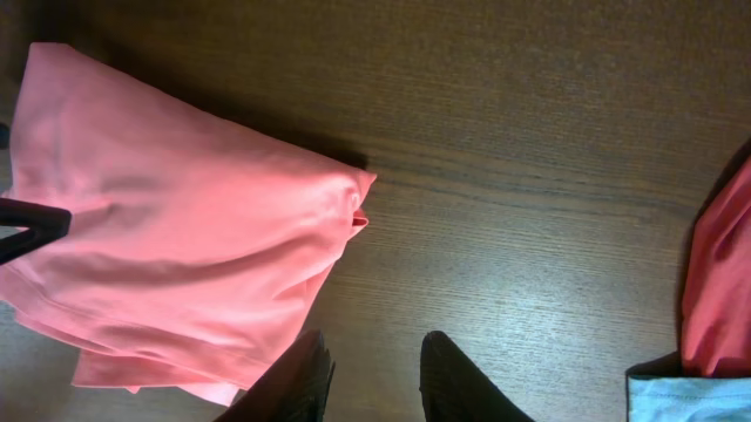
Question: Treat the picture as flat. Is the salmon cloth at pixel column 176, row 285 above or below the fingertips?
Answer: above

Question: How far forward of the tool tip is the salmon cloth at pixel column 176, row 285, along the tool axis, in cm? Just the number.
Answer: 10.7

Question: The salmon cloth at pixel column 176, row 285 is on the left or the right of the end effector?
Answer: left

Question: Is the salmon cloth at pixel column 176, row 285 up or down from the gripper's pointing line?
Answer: down

